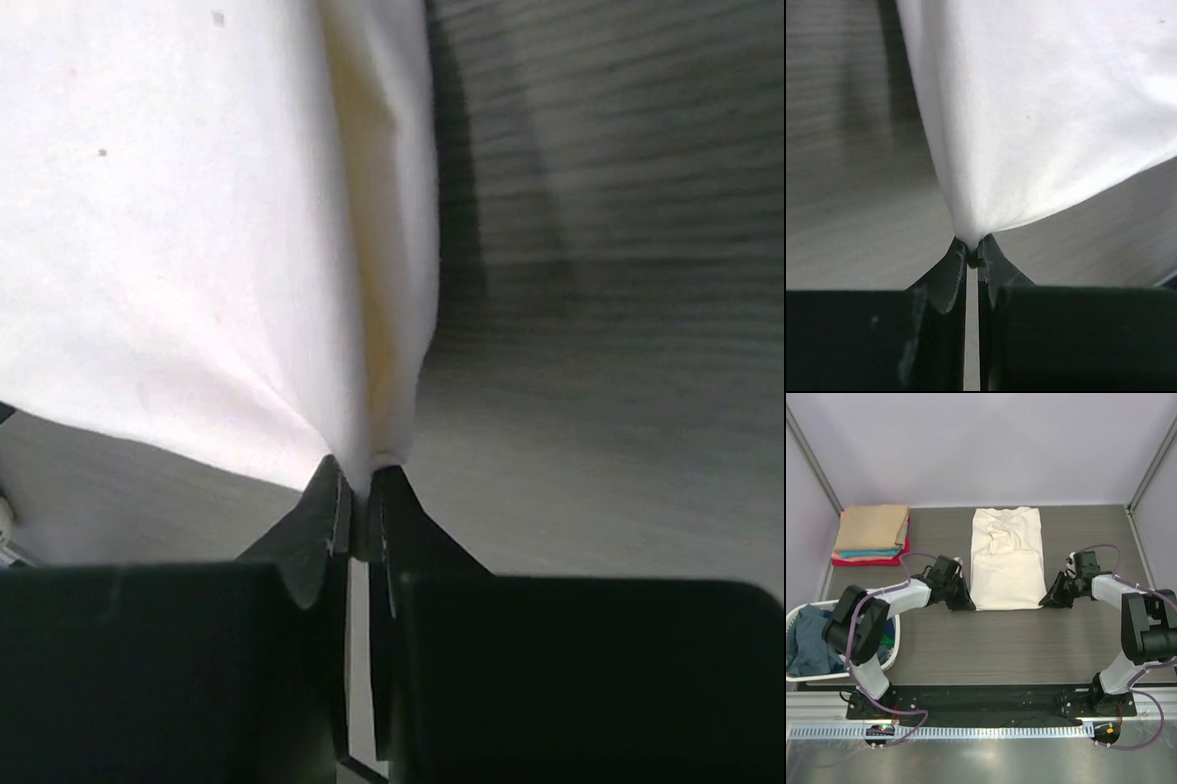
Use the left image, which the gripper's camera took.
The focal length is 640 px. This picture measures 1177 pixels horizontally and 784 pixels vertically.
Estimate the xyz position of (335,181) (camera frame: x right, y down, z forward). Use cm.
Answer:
(-1.1, -4.1, 12.3)

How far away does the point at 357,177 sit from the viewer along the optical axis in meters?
0.123

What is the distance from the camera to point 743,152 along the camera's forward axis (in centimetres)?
9.5

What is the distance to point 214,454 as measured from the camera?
190mm

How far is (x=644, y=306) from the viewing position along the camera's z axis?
116 mm

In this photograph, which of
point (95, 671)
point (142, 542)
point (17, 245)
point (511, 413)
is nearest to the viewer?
point (95, 671)

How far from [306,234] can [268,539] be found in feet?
0.219

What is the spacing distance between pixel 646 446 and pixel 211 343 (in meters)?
0.112

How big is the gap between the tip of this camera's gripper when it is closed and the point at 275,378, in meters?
0.034

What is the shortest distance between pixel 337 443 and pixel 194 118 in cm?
8.0

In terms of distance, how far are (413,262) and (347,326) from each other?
1.8 cm

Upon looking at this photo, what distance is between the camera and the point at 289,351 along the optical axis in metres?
0.150

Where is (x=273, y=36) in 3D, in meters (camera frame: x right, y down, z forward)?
(-0.022, -0.066, 0.118)

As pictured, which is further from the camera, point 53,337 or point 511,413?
point 53,337

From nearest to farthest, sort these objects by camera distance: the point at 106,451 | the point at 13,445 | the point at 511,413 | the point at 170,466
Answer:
the point at 511,413 < the point at 170,466 < the point at 106,451 < the point at 13,445

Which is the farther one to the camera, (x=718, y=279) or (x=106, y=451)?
(x=106, y=451)

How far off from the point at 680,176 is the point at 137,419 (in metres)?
0.172

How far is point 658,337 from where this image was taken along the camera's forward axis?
118 mm

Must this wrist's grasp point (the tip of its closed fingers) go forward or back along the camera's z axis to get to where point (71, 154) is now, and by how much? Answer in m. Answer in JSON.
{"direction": "forward", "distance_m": 0.024}

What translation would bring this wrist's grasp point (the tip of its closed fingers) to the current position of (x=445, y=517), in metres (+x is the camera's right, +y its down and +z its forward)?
(0.022, 0.018, 0.034)

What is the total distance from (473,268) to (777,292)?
0.055 m

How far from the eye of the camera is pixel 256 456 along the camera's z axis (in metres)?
0.180

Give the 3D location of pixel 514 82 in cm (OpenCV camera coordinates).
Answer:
(2.1, -5.2, 10.8)

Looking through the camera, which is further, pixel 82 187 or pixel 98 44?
pixel 82 187

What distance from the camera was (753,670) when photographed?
0.102 feet

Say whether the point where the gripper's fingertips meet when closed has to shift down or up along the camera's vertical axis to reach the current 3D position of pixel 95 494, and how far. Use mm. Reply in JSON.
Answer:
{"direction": "down", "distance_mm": 41}

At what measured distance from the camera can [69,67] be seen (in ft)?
0.518
